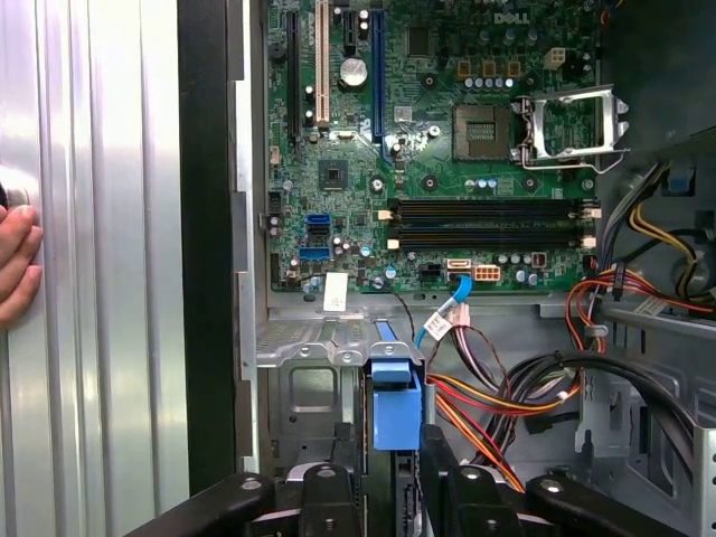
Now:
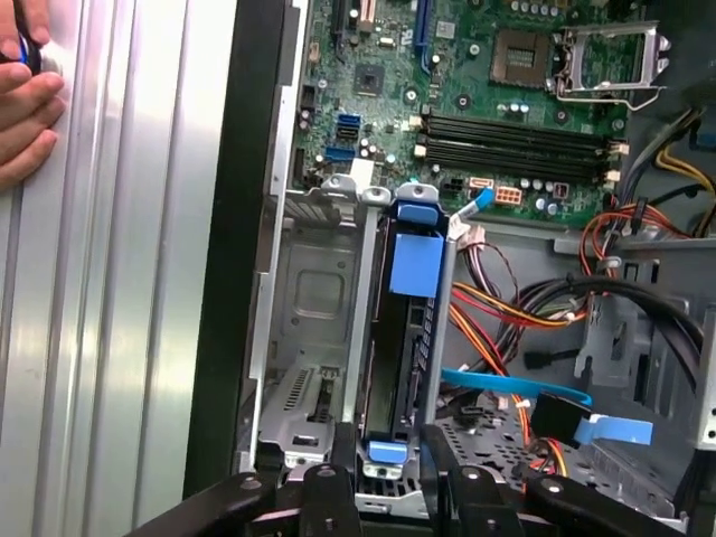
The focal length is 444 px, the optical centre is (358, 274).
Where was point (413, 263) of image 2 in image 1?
[393, 421]
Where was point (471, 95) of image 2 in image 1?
[437, 175]
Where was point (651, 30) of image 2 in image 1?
[607, 93]
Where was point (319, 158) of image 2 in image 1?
[293, 262]
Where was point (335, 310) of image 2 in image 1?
[331, 402]
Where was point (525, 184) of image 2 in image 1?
[502, 259]
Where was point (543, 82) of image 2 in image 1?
[507, 153]
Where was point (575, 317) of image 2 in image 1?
[568, 394]
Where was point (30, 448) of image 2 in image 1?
out of view
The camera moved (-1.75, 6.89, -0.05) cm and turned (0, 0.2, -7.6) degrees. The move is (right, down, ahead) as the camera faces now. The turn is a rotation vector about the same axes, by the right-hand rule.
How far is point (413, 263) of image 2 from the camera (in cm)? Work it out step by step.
In image 1: (393, 421)
Lens distortion: small
Corrected for the turn = (393, 421) rotated by (0, -0.2, 7.6) degrees = (372, 424)
Shift in y = 424 - 263 = 161 px
Pixels from centre = 424 - 274 = 150 px
Depth = (focal length · move down - pixels from centre · move ahead) / shift = (444 · 6.89 - 150 · (-0.05)) / 161 = (3059.16 - (-7.5)) / 161 = 3066.66 / 161 = 19.0 cm
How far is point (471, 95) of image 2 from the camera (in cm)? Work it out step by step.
In image 1: (437, 175)
Lens distortion: small
Corrected for the turn = (437, 175) rotated by (0, -0.2, 7.6) degrees = (448, 186)
Shift in y = 186 - 95 = 91 px
Pixels from centre = 186 - 274 = -88 px
Depth = (focal length · move down - pixels from centre · move ahead) / shift = (444 · 6.89 - (-88) · (-0.05)) / 91 = (3059.16 - 4.4) / 91 = 3054.76 / 91 = 33.6 cm
